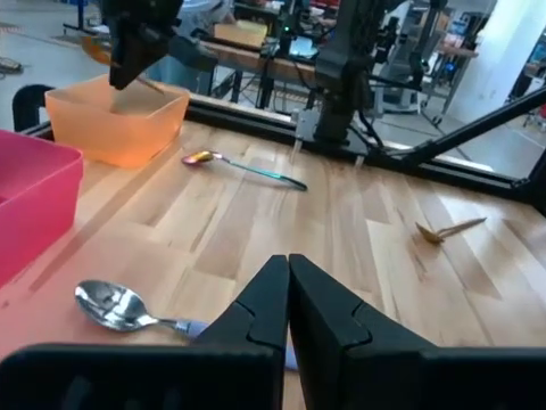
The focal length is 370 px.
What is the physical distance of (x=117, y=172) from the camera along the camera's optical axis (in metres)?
0.429

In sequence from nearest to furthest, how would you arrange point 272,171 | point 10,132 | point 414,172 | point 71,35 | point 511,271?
point 10,132 → point 511,271 → point 272,171 → point 414,172 → point 71,35

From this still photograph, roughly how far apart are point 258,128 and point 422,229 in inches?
12.86

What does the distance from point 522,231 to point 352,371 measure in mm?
590

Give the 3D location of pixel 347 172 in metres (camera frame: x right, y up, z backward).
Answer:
(0.117, 0.051, -0.590)

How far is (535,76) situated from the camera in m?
4.804

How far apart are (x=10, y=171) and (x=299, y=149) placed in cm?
42.4

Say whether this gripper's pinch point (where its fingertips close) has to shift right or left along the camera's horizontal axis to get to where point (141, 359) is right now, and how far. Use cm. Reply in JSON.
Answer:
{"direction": "left", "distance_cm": 1.8}

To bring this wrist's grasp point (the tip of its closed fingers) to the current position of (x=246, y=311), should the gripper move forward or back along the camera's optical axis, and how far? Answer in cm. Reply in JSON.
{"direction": "back", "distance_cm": 4.1}

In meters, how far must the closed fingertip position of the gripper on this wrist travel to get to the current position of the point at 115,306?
0.182

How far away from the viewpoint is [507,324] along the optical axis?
0.345m

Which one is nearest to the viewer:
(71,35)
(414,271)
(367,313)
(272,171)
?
(367,313)

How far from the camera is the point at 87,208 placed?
354 mm

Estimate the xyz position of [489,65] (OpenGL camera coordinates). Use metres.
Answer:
(2.770, 1.785, -4.812)

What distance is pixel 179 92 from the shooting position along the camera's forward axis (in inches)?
22.76

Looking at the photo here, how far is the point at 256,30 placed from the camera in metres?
1.968

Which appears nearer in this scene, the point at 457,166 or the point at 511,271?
the point at 511,271

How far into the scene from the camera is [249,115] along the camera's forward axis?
692 mm

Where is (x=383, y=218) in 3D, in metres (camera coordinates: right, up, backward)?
(0.142, -0.017, -0.480)

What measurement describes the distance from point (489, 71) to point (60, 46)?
554.8 cm

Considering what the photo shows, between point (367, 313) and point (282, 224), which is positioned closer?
point (367, 313)

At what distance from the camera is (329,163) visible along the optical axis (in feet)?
1.996

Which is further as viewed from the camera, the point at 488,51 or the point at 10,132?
the point at 488,51

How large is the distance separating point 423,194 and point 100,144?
0.468 meters

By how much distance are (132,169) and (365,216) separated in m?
0.297

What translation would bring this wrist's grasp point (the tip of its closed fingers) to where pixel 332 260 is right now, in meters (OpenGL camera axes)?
(0.054, -0.035, -0.263)

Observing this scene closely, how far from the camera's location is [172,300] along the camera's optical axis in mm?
278
